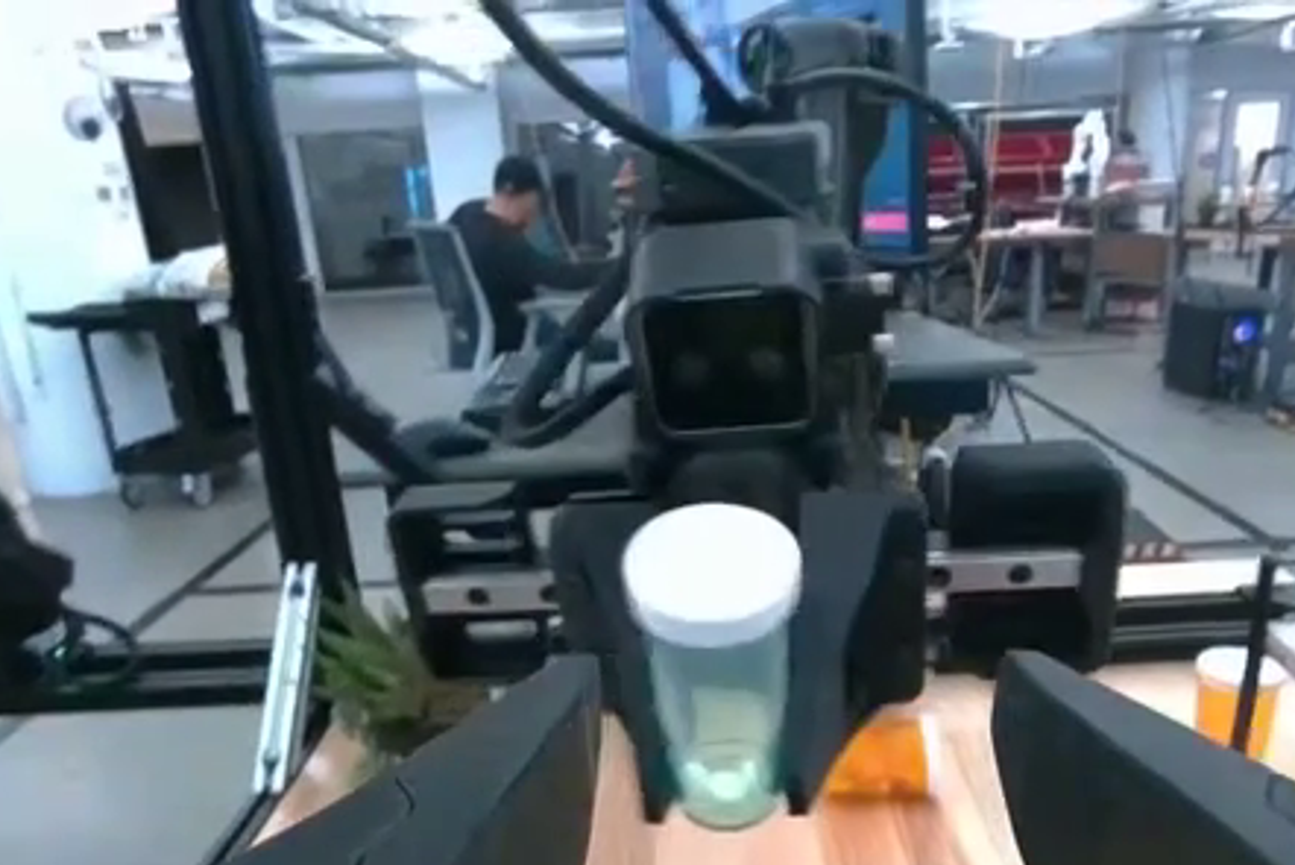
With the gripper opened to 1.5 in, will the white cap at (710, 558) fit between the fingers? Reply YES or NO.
YES
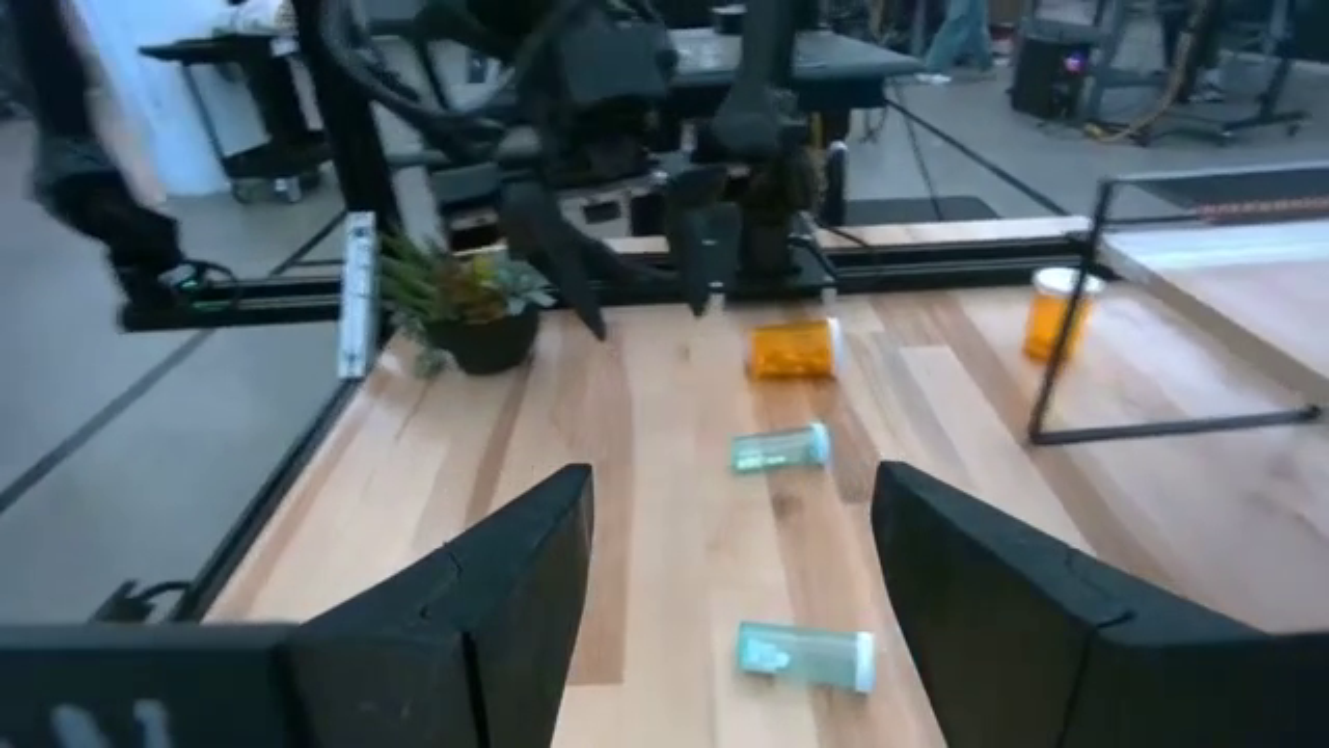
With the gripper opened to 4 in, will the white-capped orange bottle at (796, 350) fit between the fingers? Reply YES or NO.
YES
